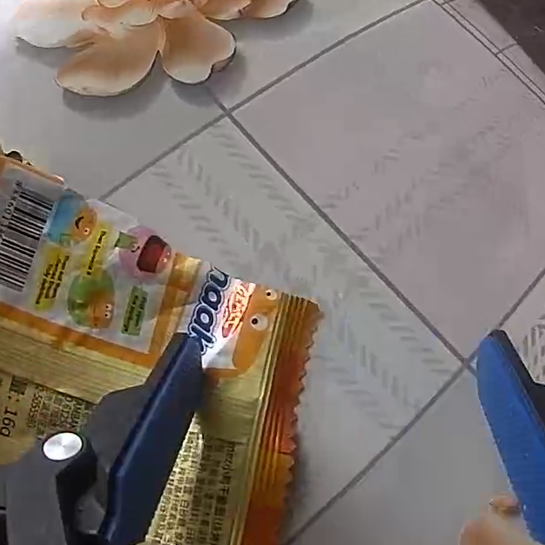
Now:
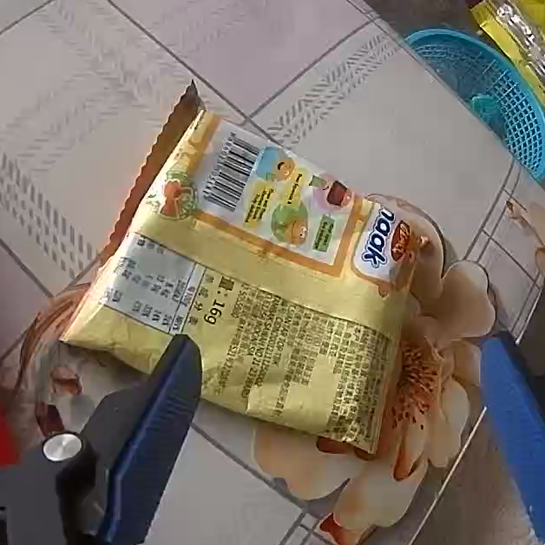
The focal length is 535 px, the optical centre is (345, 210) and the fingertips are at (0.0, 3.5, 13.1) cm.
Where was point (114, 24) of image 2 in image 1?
[272, 197]
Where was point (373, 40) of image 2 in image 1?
out of view
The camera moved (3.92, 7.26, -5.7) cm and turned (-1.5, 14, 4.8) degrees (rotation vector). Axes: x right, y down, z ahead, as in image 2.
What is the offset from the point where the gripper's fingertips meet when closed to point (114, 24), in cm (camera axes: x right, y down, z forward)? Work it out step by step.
Match in image 1: (272, 197)
Lens distortion: too large to triangulate
Depth by eye ≈ 19.4 cm
Right of the camera ≈ -9.4 cm
Down from the camera ≈ -7.6 cm
Offset = (right, down, depth) - fingertips = (-9.4, -7.6, 19.4) - (0.0, 3.5, 13.1) = (-9.4, -11.1, 6.3) cm
Between the fingers? no
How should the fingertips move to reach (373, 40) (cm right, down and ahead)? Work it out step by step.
Match in image 1: out of view, so can't triangulate
Depth by eye ≈ 24.8 cm
Right of the camera ≈ 1.4 cm
Down from the camera ≈ -8.2 cm
Offset = (right, down, depth) - fingertips = (1.4, -8.2, 24.8) - (0.0, 3.5, 13.1) = (1.4, -11.7, 11.7) cm
Between the fingers? no
